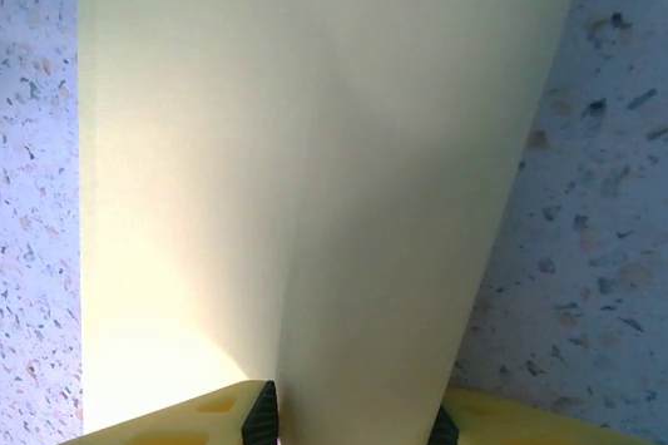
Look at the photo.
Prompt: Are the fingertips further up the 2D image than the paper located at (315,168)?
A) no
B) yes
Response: A)

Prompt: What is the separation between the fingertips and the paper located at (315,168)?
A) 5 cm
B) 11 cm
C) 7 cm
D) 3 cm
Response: A)

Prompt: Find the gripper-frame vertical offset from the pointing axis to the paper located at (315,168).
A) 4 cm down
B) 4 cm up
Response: B)

